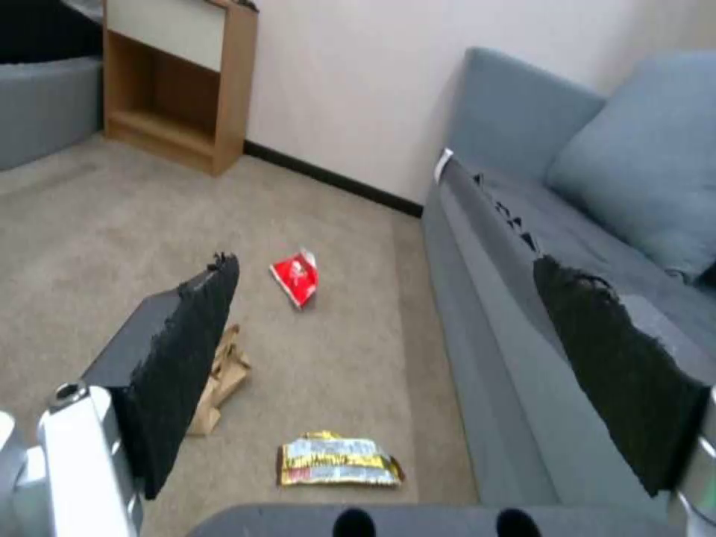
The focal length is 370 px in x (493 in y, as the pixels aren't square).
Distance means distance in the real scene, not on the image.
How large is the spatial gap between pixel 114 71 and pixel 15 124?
0.39 metres

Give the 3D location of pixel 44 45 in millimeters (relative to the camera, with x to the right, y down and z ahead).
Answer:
(-901, -483, 1030)

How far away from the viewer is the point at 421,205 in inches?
65.38

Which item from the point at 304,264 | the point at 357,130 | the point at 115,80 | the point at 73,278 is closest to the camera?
the point at 73,278

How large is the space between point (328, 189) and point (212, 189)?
0.52m

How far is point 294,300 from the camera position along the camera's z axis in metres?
0.86

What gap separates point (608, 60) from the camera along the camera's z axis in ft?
4.67

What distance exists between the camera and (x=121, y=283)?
2.478ft

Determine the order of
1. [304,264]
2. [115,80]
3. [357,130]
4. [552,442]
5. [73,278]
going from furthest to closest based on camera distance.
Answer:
1. [357,130]
2. [115,80]
3. [304,264]
4. [73,278]
5. [552,442]

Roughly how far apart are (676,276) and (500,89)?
0.78m

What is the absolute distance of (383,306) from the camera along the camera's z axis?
1014mm

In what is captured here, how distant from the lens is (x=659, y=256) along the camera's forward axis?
0.85m

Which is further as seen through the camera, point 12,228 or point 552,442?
point 12,228

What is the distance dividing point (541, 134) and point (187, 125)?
1366 mm

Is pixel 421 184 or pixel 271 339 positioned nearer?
pixel 271 339

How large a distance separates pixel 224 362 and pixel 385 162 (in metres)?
1.14

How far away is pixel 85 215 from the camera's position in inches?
35.08

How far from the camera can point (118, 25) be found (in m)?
1.16

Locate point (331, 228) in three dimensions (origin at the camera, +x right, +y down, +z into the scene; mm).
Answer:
(-101, -113, 1286)

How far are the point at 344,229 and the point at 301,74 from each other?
56.1cm

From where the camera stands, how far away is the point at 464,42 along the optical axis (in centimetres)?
143.3

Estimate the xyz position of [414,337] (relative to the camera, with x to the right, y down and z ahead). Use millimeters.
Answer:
(141, 129, 946)
